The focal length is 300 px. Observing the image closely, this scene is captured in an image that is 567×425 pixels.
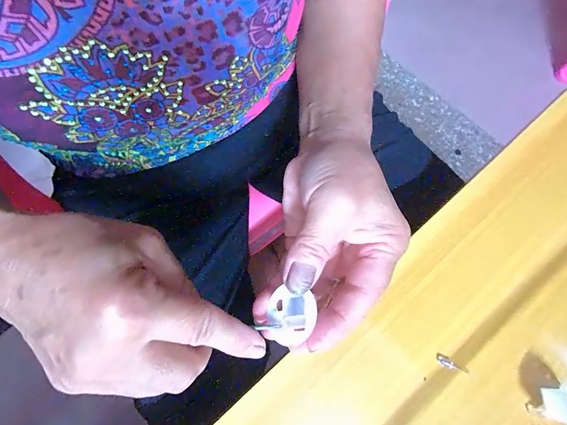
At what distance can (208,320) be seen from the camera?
0.479ft

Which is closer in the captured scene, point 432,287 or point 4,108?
point 4,108

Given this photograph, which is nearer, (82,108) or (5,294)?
(5,294)

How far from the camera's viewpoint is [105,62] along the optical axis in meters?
0.15

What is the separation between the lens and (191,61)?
0.533 feet

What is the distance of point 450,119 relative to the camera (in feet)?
2.88

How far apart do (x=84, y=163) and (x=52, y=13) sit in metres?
0.15

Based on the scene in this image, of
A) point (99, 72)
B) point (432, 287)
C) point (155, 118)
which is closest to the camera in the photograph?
point (99, 72)

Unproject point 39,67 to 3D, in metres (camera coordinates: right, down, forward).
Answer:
(-0.116, -0.069, 0.142)

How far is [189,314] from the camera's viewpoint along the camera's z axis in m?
0.14

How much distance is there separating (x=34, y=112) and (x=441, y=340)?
0.966 feet

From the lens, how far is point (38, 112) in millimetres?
153

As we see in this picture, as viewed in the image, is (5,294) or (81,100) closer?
(5,294)

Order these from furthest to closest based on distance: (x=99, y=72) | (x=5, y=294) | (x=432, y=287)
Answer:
1. (x=432, y=287)
2. (x=99, y=72)
3. (x=5, y=294)

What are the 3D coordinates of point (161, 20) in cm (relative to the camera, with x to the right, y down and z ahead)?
(-6.0, -9.4, 14.6)

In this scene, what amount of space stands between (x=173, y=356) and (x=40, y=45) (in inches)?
6.24

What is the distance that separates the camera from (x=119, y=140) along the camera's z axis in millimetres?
182

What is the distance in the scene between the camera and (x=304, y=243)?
159 millimetres

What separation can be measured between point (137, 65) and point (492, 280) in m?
0.29

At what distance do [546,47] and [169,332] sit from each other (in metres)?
1.36

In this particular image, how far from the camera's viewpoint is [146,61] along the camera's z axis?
6.12 inches

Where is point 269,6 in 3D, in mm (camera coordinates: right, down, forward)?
(-8, -109, 157)

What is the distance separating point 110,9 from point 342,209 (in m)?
0.14
